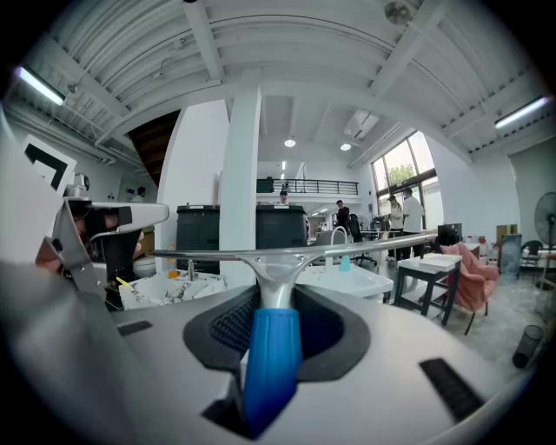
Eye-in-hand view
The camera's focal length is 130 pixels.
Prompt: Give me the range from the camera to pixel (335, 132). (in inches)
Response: 185.8 inches

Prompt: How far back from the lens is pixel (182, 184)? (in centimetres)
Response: 132.4 centimetres

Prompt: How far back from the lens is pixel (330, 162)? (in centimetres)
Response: 604.6 centimetres

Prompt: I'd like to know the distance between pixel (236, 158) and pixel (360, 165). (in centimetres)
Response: 714.4 centimetres

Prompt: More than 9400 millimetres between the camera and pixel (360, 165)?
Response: Nope

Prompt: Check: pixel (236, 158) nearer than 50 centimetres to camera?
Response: Nope

